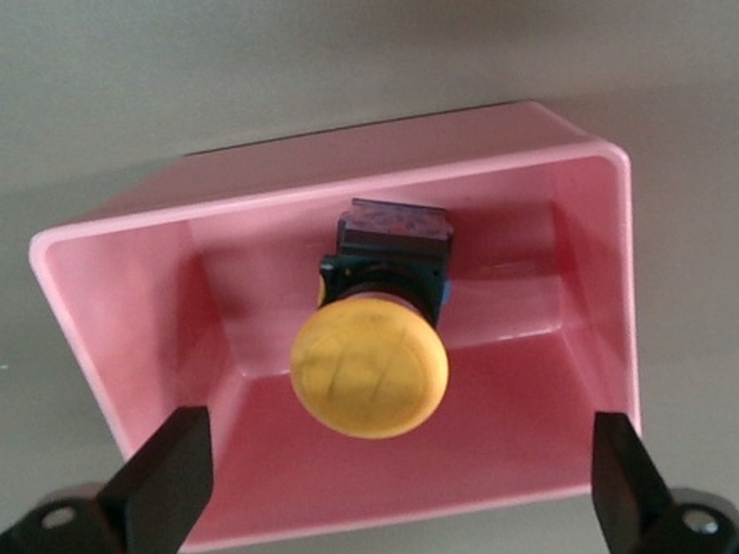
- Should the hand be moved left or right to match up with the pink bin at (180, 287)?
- left
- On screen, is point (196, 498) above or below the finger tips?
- below
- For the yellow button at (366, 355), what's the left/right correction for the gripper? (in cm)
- left: 0.9 cm
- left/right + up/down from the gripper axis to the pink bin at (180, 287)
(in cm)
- left: 7.8 cm; up: 2.2 cm
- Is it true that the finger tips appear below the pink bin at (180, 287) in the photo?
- yes
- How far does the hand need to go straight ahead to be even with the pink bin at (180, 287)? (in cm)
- approx. 5.4 cm
